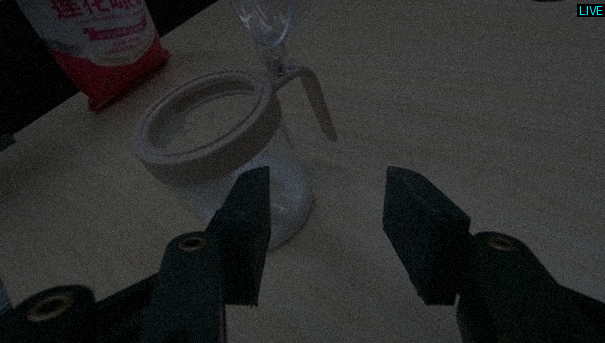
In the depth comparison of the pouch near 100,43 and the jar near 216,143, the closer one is the jar.
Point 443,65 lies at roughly 28.5cm from the camera.
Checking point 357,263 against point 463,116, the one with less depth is point 357,263.
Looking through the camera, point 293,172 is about 18.4cm away.
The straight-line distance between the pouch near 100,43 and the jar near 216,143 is 33.4cm.
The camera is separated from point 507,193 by 18.5cm.
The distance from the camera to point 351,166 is 23.2cm.
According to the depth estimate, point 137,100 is 40.9cm from the camera.
